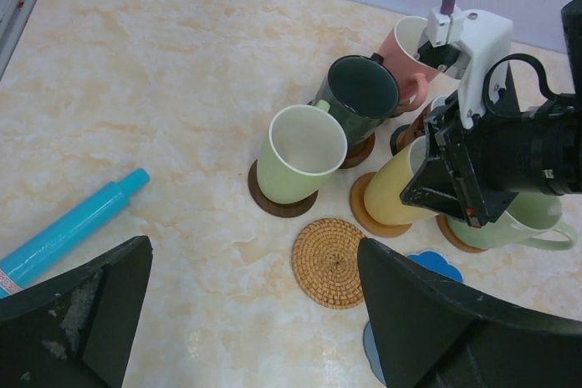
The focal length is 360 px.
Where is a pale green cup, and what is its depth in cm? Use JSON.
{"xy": [537, 206], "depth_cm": 42.4}
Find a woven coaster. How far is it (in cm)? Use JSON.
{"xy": [325, 268], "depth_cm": 42.0}
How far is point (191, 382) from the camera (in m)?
0.354
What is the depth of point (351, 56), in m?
0.429
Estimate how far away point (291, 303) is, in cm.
40.1
